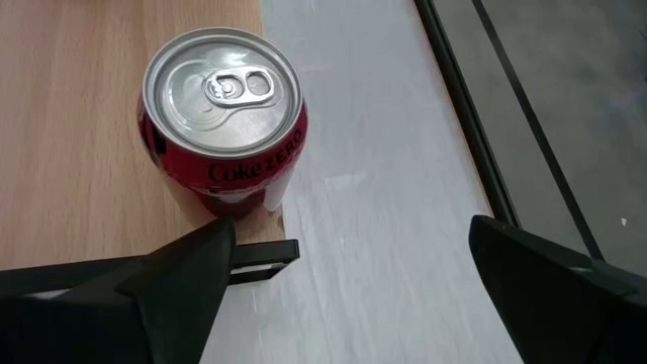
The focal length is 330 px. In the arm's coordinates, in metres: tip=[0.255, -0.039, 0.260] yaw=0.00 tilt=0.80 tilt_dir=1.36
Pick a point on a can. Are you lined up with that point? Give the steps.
Can: pixel (223, 115)
Where the gripper would land, going straight down: (282, 301)
Error right in the image ≈ -0.046 m
Error up in the image ≈ 0.040 m
Image right, in the arm's axes = (cos(yaw), sin(yaw)) = (cos(0.00), sin(0.00)) = (1.000, 0.000)
Image up, in the arm's axes = (-sin(yaw), cos(yaw)) = (0.000, 1.000)
Move = error right × image right + error up × image up = -0.046 × (1.000, 0.000) + 0.040 × (0.000, 1.000) = (-0.046, 0.040) m
New position = tip + move = (0.255, -0.039) + (-0.046, 0.040) = (0.209, 0.001) m
Length of the move = √((-0.046)² + 0.040²) = 0.061 m
Lined up (within 0.02 m)? 0.061 ≥ 0.02, so no
